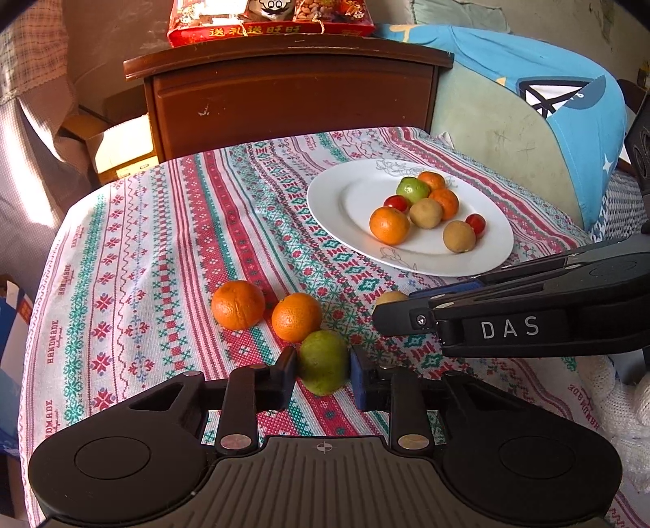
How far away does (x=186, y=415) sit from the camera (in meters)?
0.071

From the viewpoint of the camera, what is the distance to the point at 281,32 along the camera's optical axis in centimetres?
44.1

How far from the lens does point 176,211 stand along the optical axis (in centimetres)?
28.2

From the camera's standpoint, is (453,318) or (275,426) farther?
(275,426)

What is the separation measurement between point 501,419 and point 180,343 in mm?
179

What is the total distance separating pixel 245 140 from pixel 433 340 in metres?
0.358

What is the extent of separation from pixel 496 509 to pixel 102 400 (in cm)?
19.9

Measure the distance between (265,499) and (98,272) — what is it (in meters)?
0.260

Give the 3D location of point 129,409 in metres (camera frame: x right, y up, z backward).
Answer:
(-0.053, -0.035, -0.064)

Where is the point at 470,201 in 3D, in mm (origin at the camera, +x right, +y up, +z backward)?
(161, 89, -304)

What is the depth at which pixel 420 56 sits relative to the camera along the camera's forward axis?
1.190 feet

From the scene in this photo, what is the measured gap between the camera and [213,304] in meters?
0.176

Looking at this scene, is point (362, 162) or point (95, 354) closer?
point (95, 354)

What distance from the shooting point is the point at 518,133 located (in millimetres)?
332

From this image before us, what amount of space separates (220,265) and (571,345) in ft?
0.737

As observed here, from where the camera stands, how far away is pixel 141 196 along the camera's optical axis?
30.2 cm

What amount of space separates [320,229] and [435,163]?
0.773 ft

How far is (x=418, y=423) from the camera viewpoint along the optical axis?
0.066 metres

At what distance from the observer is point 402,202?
26.9 centimetres

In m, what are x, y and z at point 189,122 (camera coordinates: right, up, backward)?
(-0.180, 0.210, -0.332)

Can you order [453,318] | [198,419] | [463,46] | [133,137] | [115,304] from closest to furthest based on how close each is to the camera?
[198,419] → [453,318] → [115,304] → [463,46] → [133,137]

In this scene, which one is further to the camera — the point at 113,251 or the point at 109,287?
the point at 113,251

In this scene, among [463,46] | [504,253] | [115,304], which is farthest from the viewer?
[463,46]
